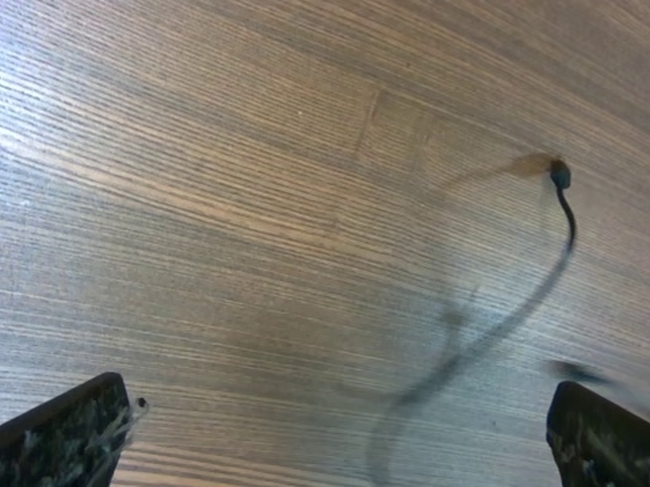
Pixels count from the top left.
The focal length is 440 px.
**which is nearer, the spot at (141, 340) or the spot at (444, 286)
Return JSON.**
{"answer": "spot at (141, 340)"}

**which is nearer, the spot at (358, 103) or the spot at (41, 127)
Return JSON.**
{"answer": "spot at (41, 127)"}

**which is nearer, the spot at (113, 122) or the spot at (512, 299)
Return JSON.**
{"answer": "spot at (113, 122)"}

